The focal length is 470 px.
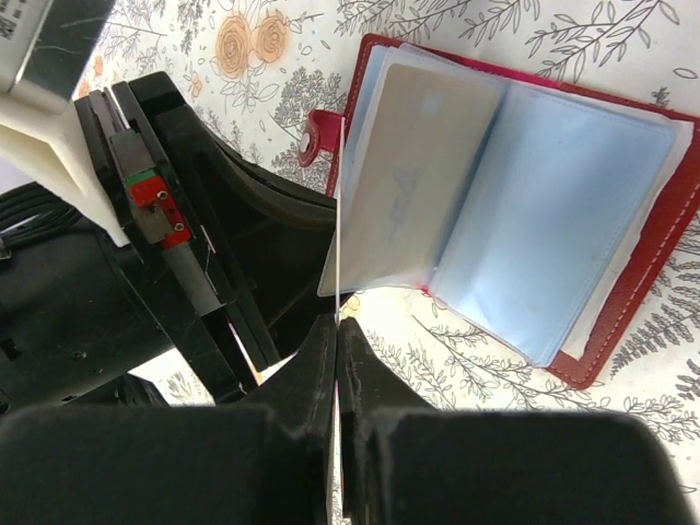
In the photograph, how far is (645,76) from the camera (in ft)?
0.525

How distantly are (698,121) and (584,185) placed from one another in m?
0.037

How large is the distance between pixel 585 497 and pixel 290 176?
0.273 meters

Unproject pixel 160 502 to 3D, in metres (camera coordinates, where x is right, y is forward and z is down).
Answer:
(-0.012, 0.029, 0.015)

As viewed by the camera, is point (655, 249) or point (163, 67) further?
point (163, 67)

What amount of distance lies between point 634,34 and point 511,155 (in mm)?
56

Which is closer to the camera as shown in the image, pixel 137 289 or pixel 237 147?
pixel 137 289

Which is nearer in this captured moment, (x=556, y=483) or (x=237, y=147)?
(x=556, y=483)

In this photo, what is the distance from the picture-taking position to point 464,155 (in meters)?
0.196

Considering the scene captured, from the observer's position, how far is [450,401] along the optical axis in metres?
0.233

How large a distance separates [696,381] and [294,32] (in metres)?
0.252

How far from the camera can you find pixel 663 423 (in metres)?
0.171

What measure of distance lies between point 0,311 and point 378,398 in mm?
107

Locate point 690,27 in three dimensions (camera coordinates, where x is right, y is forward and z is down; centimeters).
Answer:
(10.7, 15.0, -7.4)

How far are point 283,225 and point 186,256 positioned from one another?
4.3cm

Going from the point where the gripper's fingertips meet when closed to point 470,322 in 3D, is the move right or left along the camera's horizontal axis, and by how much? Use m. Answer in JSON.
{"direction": "right", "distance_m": 0.056}

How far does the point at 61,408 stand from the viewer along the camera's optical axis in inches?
1.33

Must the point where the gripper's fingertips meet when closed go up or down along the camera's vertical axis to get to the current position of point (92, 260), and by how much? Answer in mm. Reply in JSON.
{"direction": "up", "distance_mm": 20}

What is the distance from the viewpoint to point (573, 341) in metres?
0.184

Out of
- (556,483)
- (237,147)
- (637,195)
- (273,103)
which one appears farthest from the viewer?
(237,147)

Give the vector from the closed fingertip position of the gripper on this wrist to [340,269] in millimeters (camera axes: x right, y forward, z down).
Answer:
(0, 40, -17)

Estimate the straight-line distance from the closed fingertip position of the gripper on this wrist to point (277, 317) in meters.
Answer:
0.032

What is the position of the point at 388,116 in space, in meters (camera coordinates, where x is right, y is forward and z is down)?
(0.013, 0.166, -0.051)

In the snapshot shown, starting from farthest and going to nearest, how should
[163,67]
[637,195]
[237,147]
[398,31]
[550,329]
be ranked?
[163,67] → [237,147] → [398,31] → [550,329] → [637,195]

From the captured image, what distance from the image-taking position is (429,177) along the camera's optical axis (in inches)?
7.57

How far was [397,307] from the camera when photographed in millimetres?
248

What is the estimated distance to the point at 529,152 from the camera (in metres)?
0.184
